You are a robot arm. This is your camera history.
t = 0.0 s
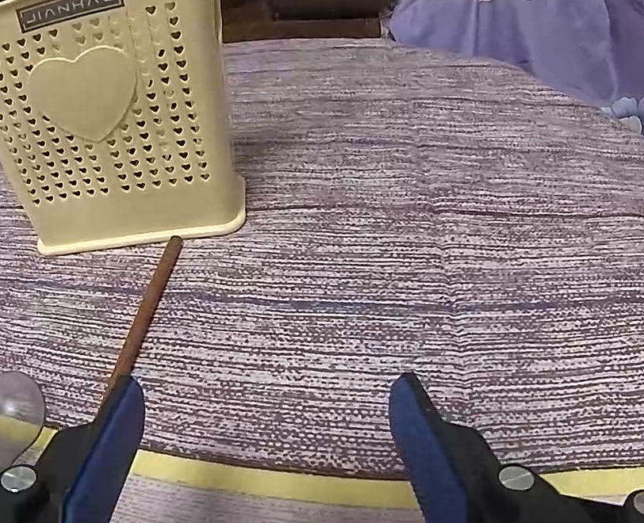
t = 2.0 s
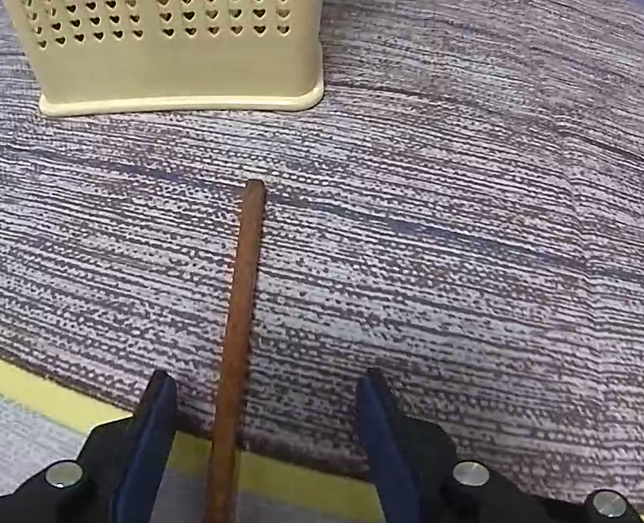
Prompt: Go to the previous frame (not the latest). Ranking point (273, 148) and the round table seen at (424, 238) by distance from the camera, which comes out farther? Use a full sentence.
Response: Of the pair point (273, 148) and the round table seen at (424, 238), the one farther out is point (273, 148).

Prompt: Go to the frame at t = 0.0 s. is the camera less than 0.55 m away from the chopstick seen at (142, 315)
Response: yep

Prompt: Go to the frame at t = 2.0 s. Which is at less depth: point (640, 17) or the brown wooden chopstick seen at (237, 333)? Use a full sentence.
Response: Comparing how far point (640, 17) and the brown wooden chopstick seen at (237, 333) are from the camera, the nearer is the brown wooden chopstick seen at (237, 333).

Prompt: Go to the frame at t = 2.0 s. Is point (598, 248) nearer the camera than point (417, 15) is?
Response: yep

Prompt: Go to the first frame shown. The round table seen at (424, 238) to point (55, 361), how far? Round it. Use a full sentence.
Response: The direct distance between the round table seen at (424, 238) and point (55, 361) works out to 0.20 m.

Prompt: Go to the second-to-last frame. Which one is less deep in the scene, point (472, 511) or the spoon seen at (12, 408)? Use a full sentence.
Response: The nearer to the camera, of point (472, 511) and the spoon seen at (12, 408), is point (472, 511).

